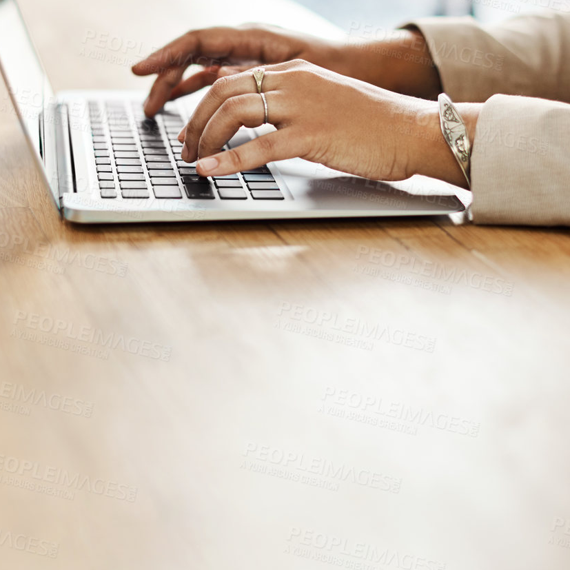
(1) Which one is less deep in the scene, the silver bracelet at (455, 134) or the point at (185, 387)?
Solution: the point at (185, 387)
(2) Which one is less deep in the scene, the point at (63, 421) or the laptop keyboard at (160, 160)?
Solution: the point at (63, 421)
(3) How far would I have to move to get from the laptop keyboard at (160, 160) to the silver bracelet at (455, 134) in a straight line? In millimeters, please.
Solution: 180 millimeters
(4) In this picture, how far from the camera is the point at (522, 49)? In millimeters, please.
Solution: 1189 millimeters
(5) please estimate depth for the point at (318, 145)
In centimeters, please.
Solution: 96.7 centimeters
